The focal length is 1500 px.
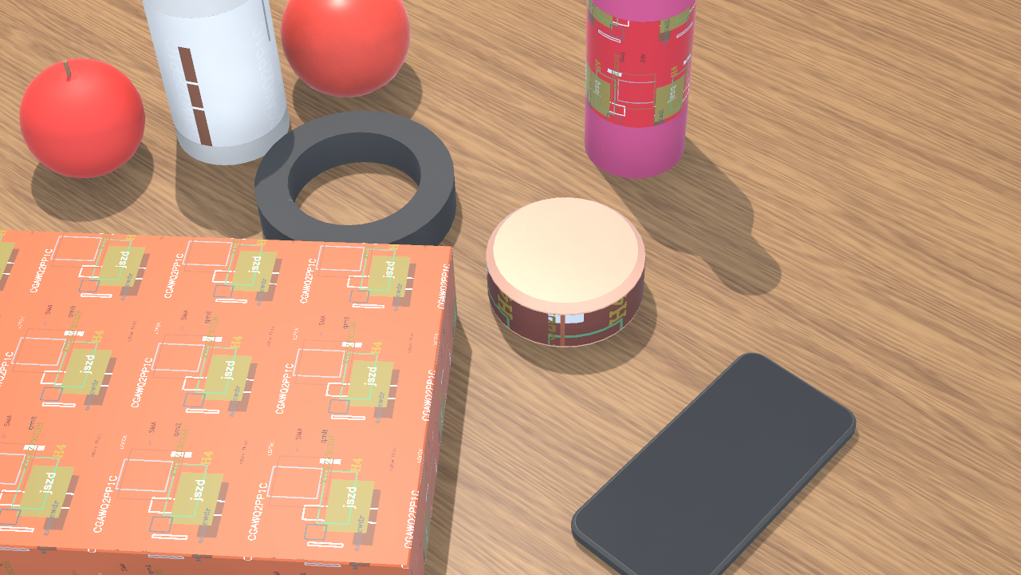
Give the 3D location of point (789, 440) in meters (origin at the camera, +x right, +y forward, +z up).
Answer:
(0.138, 0.743, -0.076)

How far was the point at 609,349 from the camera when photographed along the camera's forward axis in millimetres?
796

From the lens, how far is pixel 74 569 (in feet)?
2.197

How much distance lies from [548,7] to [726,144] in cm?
17.1

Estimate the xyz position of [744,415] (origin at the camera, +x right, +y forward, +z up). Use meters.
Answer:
(0.118, 0.754, -0.064)

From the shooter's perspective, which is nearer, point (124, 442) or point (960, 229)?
point (124, 442)

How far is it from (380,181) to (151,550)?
0.301 m

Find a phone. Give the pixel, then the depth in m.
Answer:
(715, 473), 0.731 m

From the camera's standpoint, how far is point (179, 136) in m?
0.903

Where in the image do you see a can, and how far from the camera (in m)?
(565, 271), 0.786 m

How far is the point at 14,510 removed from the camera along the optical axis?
672 millimetres

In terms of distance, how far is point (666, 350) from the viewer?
79.4 centimetres

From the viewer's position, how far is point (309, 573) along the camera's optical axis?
0.657 m

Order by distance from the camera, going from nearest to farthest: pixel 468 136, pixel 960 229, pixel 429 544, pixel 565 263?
pixel 429 544, pixel 565 263, pixel 960 229, pixel 468 136

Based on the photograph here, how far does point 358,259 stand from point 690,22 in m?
0.223

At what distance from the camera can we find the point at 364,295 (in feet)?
2.469

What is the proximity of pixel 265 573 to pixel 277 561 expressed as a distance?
0.042ft

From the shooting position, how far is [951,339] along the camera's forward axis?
0.794 meters
